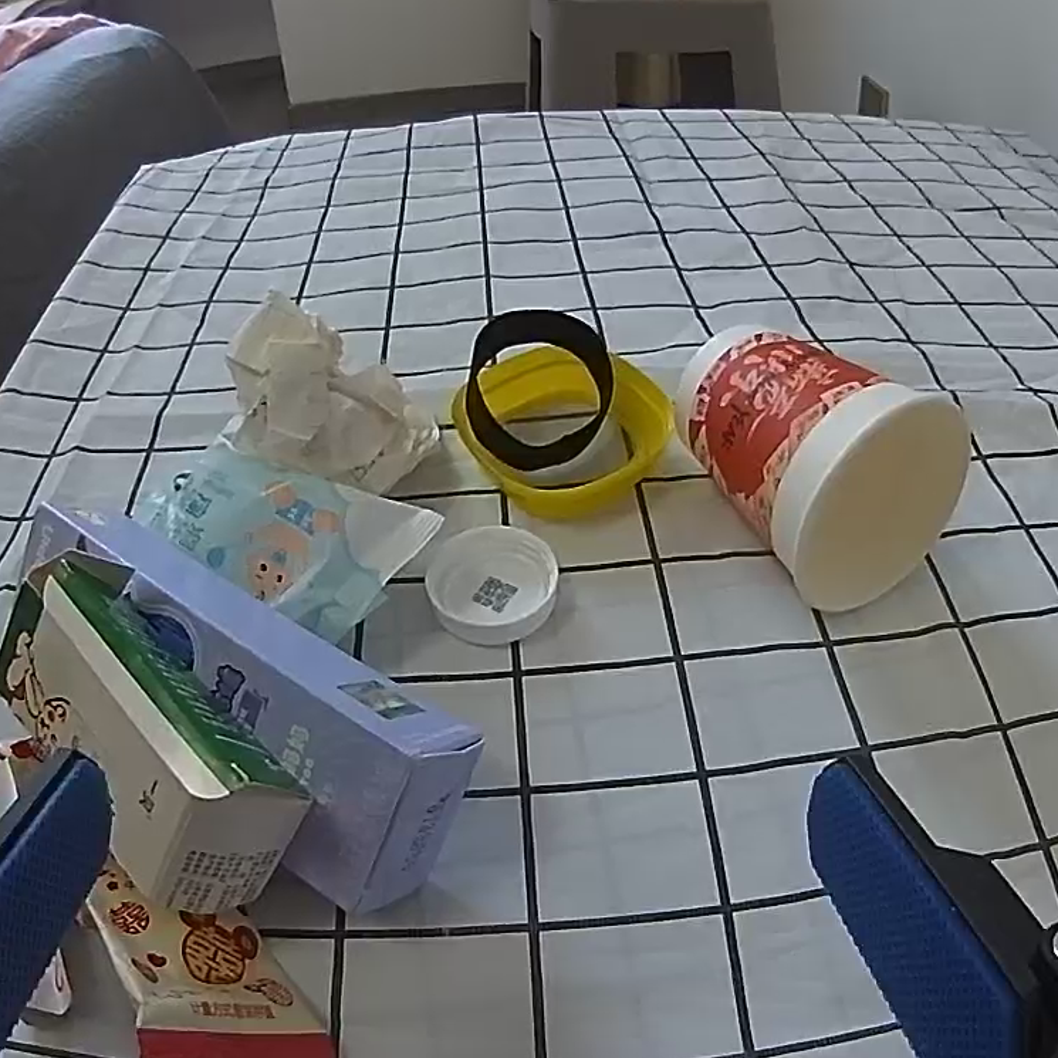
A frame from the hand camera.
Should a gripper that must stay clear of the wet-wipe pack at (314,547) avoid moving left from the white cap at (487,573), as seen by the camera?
yes
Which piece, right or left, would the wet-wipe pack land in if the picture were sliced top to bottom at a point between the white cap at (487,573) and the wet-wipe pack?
left
